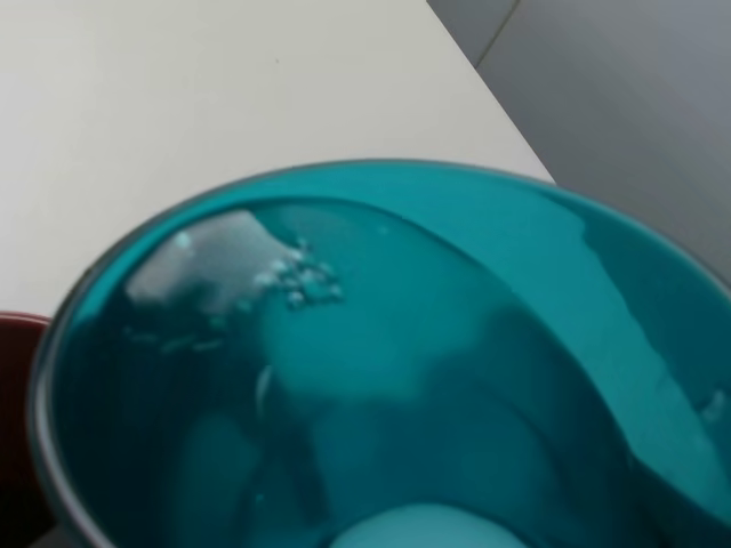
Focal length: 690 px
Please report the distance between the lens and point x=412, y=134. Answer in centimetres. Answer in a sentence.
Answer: The distance from the camera to point x=412, y=134 is 44.7 cm.
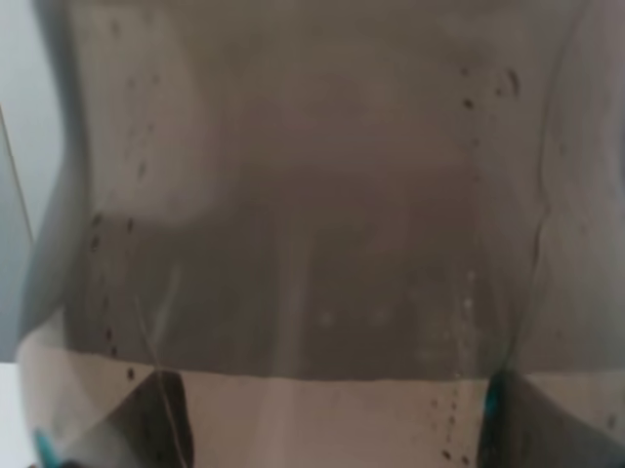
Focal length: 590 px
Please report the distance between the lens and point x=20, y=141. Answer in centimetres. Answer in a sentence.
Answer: The distance from the camera to point x=20, y=141 is 41.6 cm.
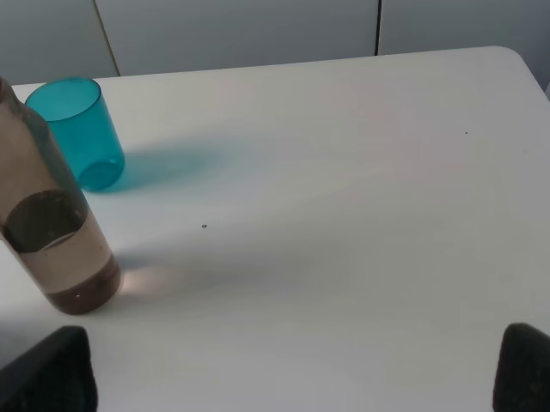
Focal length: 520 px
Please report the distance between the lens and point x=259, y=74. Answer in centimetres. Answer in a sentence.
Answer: The distance from the camera to point x=259, y=74 is 67.1 cm.
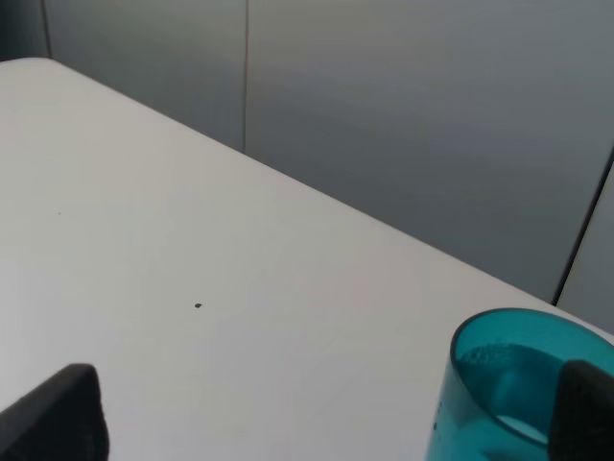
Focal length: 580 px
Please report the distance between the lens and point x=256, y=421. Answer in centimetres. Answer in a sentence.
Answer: The distance from the camera to point x=256, y=421 is 30.9 cm.
